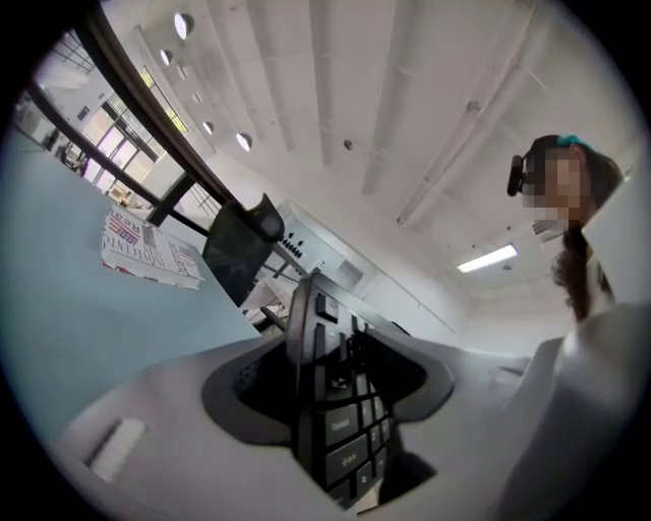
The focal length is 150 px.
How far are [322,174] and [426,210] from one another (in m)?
2.844

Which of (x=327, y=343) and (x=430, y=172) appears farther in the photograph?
(x=430, y=172)

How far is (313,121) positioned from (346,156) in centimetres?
103.2

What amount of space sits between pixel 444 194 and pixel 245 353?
3.411 metres

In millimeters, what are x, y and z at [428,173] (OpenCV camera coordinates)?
(1823, -1501, 2249)

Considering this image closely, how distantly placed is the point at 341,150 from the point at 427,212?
7.694 ft

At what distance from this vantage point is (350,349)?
0.330ft

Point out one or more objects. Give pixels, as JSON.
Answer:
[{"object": "keyboard", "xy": [326, 408]}]

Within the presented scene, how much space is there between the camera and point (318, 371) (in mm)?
78

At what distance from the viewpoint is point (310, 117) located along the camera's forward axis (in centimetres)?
250.7

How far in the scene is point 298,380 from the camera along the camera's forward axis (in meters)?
0.069

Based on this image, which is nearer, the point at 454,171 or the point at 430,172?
the point at 454,171

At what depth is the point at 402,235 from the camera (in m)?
3.901

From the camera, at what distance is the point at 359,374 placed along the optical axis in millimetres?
94

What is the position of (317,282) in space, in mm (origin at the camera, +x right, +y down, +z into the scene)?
(-7, 19, 115)

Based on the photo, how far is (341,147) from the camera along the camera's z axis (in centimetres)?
291.5

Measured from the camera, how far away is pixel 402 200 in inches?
125.91

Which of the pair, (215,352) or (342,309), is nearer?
(215,352)
